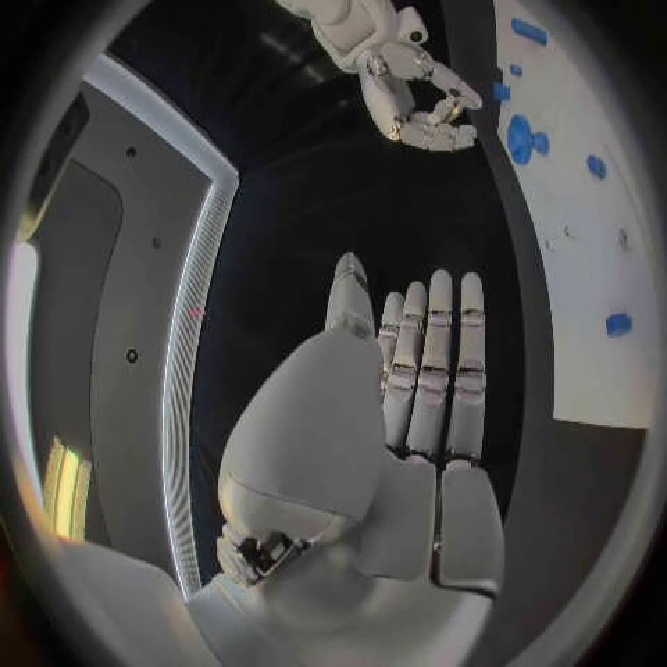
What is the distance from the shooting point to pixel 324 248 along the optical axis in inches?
31.27

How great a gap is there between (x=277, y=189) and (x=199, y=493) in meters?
1.716

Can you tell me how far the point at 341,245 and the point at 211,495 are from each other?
133.6cm

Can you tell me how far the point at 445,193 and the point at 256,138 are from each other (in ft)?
4.706

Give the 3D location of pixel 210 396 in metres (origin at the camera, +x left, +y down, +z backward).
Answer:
(0.761, 0.303, -0.964)

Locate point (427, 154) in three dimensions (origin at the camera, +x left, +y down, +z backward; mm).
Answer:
(-407, -648, -650)

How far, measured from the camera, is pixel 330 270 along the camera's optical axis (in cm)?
75.3

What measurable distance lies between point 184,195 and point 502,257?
2.024m

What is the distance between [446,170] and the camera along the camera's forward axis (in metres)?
0.601

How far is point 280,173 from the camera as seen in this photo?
43.75 inches

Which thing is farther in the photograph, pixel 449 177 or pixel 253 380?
pixel 253 380

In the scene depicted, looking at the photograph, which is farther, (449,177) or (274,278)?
(274,278)

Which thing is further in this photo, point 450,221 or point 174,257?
point 174,257

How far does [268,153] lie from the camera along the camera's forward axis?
1201 mm

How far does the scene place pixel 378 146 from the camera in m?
0.783

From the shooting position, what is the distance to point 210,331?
107.7cm

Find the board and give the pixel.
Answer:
(589, 305)

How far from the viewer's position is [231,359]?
92.7cm
